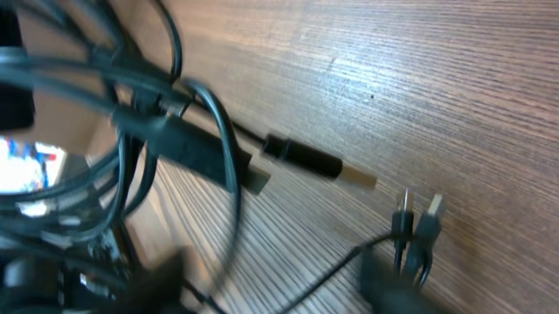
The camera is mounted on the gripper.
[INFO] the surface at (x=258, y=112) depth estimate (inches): 11.9
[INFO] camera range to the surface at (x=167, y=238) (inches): 15.4
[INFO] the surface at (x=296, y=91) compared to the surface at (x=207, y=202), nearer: surface at (x=296, y=91)
